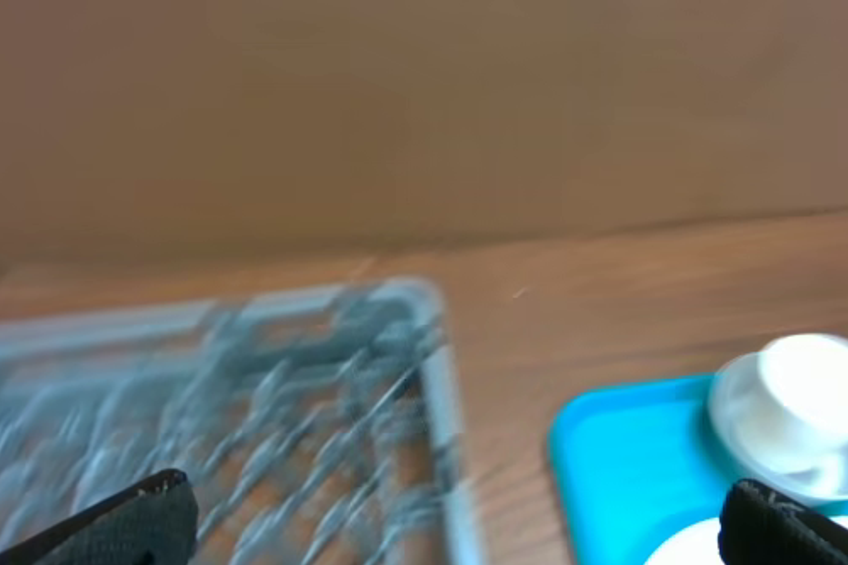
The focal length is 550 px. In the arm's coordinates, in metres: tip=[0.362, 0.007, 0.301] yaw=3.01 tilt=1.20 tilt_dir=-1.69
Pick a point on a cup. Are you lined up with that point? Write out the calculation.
Cup: pixel (818, 398)
Going straight down, the gripper lands: below the image
Gap right in the image ≈ 0.234 m
Gap up in the image ≈ 0.160 m
Image right, in the arm's axes = (cos(yaw), sin(yaw)) = (cos(3.01), sin(3.01)) = (-0.991, 0.131)
Image up, in the arm's axes = (-sin(yaw), cos(yaw)) = (-0.131, -0.991)
Move = gap right * image right + gap up * image up = 0.234 * (-0.991, 0.131) + 0.160 * (-0.131, -0.991) = (-0.253, -0.128) m
Target = tip + move = (0.362, 0.007) + (-0.253, -0.128) = (0.109, -0.121) m
Length of the move = sqrt((-0.253)^2 + (-0.128)^2) = 0.284 m
Lined up (within 0.02 m)? 0.284 >= 0.02, so no
